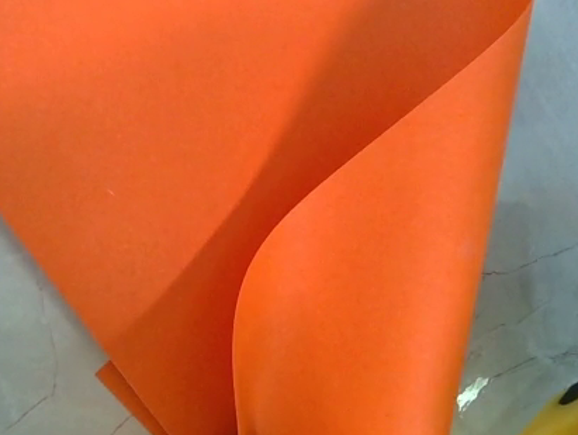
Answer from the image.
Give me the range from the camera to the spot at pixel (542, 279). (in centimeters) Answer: 13.0 centimeters.
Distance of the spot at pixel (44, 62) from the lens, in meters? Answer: 0.072 meters.
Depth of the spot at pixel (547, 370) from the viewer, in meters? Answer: 0.133 meters.
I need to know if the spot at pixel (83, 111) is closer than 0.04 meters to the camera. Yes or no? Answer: No.
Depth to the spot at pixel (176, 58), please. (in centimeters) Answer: 8.2 centimeters.
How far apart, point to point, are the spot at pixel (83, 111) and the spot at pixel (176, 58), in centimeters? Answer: 1.6 centimeters.
